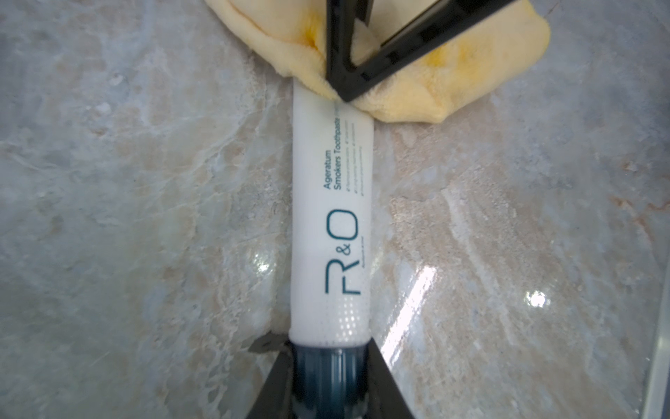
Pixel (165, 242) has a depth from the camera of 10.3 cm.
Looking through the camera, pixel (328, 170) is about 10.0 cm away.
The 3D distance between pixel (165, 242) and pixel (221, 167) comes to 4.0 cm.
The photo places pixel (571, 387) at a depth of 11.2 cm.
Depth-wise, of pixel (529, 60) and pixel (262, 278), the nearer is pixel (262, 278).
